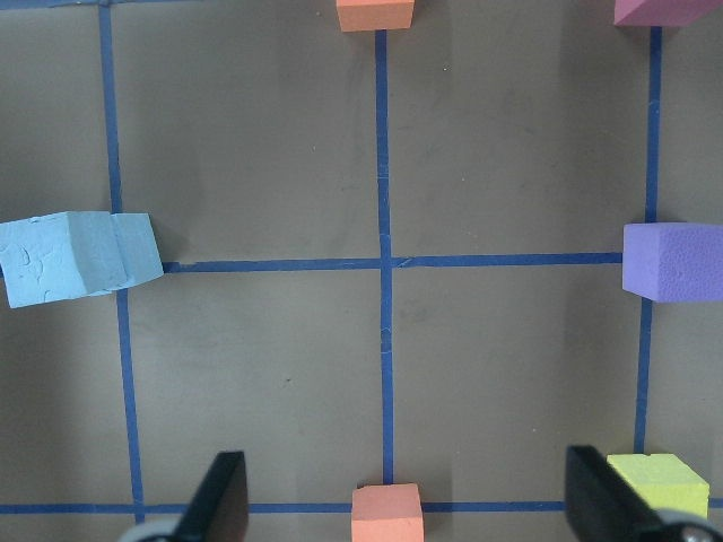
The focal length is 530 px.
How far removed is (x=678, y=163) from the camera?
456 mm

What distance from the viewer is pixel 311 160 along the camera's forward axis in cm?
46.5

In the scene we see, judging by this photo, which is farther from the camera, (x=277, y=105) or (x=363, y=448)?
(x=363, y=448)

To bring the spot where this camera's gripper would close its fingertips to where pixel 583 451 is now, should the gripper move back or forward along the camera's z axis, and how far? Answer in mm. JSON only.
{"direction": "back", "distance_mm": 23}

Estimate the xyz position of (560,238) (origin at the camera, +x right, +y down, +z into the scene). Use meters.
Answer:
(0.175, -0.029, 0.467)

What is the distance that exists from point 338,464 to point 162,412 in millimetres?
174

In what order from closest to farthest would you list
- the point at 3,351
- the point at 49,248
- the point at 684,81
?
the point at 49,248, the point at 684,81, the point at 3,351

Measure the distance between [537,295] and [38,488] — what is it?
512 mm

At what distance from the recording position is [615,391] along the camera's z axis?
48.3 cm

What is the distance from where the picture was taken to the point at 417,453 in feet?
1.625

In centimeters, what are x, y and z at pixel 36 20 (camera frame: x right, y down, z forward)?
(-28.7, -21.9, 45.7)

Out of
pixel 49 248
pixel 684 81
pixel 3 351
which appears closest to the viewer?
pixel 49 248

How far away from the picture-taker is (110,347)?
0.491 meters

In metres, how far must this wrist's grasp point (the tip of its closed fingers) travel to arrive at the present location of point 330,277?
0.324

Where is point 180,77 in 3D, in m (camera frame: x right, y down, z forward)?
(-0.161, -0.170, 0.459)

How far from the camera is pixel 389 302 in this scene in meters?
0.478

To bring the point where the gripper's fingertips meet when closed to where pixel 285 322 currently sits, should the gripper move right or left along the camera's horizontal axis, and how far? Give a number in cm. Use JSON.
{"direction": "left", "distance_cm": 8.4}

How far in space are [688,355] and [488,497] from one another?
0.226 meters

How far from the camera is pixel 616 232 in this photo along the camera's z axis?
46.5 cm

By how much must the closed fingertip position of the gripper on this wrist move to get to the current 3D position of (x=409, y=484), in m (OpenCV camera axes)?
(0.031, 0.144, 0.334)

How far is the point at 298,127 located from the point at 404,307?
0.187 meters

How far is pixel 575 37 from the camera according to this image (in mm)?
446

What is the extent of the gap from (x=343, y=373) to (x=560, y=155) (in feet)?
0.901

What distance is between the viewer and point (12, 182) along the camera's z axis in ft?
1.559

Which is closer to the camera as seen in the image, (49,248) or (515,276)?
(49,248)

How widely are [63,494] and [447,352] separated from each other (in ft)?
1.305
